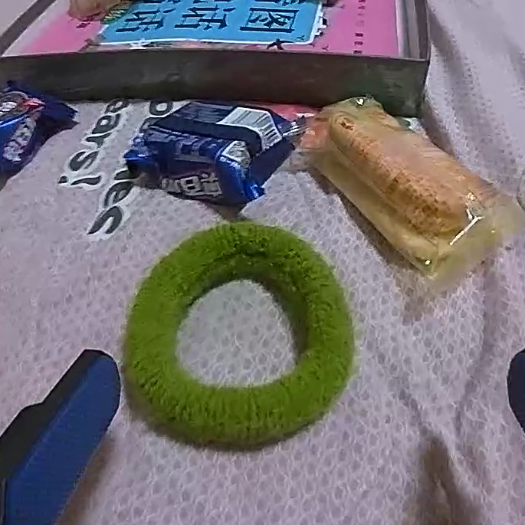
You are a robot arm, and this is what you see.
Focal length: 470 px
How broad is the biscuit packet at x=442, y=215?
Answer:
1.6 in
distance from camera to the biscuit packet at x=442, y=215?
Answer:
6.7 in
